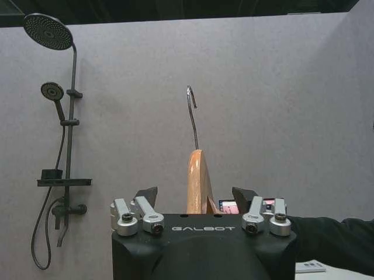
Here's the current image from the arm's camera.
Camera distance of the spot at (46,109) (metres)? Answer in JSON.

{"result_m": 1.48}

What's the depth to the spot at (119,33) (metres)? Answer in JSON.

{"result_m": 1.54}

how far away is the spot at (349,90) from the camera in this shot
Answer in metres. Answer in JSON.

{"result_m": 1.43}

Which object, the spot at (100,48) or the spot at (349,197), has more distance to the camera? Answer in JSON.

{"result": "spot at (100,48)"}

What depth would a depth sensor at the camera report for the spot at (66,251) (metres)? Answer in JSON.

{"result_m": 1.33}

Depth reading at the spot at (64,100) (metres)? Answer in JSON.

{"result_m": 1.48}

